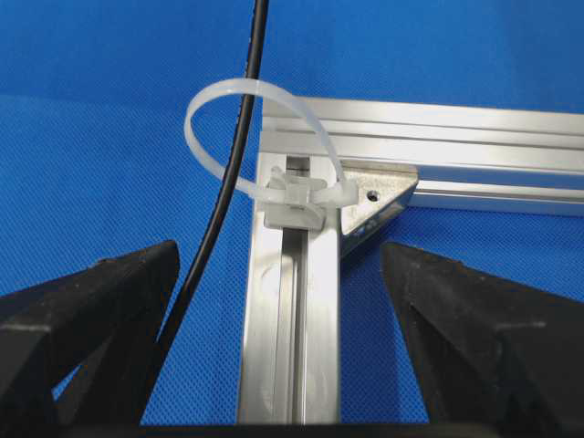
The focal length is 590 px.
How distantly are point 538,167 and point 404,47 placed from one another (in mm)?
104

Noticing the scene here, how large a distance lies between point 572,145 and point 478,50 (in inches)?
3.55

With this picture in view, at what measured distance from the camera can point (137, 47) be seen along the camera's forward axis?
27.6 cm

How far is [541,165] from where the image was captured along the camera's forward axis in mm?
209

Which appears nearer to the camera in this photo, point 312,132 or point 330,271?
point 330,271

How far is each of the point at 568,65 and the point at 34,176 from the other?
245 millimetres

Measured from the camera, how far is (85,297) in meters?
0.105

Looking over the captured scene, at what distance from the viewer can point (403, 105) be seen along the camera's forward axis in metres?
0.221

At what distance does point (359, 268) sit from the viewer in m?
0.218

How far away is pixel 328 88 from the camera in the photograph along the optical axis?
267 mm

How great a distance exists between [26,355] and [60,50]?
0.737 feet

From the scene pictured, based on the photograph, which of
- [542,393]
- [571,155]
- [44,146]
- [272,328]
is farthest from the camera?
[44,146]

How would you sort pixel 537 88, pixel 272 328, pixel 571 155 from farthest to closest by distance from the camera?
pixel 537 88 > pixel 571 155 > pixel 272 328

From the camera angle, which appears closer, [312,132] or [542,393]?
[542,393]

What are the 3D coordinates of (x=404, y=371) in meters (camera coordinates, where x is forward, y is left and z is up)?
(0.198, -0.039, -0.048)

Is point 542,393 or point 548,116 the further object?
point 548,116

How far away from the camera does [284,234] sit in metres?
0.193

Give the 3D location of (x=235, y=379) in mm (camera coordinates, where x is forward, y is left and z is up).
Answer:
(195, 17, -50)

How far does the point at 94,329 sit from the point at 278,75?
7.60 inches

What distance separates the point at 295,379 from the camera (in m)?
0.172

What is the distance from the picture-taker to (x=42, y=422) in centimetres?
8.3

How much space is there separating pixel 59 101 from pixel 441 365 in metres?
0.204

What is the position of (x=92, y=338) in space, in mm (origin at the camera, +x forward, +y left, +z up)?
(99, 33, -19)
